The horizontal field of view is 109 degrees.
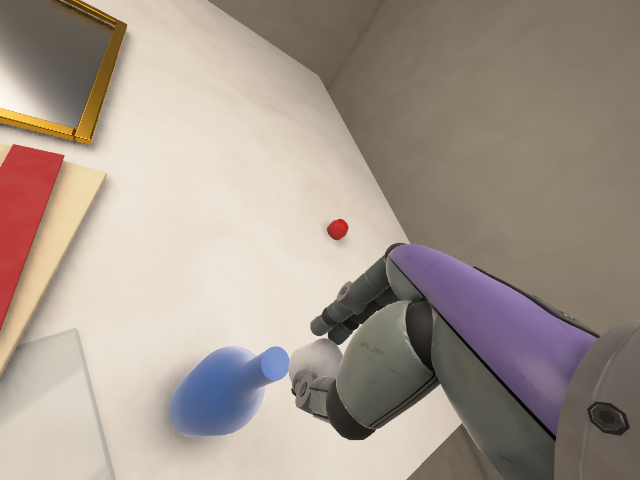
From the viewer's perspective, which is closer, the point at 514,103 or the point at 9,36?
the point at 9,36

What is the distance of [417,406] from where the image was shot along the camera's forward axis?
2.343 ft

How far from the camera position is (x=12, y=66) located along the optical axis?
571 millimetres

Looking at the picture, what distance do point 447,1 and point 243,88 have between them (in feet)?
7.820

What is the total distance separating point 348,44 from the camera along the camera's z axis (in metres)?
3.120

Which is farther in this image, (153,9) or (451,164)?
(451,164)

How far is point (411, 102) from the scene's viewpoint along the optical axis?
7.835ft

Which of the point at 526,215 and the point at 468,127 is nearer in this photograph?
the point at 526,215

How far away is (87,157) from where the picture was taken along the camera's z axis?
55.7 cm

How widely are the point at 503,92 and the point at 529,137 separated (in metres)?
0.440

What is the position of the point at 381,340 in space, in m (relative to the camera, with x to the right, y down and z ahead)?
(0.021, 0.034, 0.077)

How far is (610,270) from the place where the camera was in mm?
1294

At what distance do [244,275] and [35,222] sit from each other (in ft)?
1.282

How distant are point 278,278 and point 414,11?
10.872 feet

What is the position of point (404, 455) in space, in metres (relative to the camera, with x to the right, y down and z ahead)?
(0.221, 0.563, 0.601)

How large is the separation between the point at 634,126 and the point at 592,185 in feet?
1.112

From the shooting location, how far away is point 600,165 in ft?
4.451

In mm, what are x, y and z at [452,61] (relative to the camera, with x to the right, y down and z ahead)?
(1206, -1624, 2094)

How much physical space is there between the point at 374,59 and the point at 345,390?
143.87 inches

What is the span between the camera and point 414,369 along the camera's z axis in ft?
0.232

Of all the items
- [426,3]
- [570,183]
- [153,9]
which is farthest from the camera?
[426,3]

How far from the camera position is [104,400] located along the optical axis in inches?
14.36

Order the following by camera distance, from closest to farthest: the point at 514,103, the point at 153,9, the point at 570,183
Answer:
the point at 153,9 < the point at 570,183 < the point at 514,103
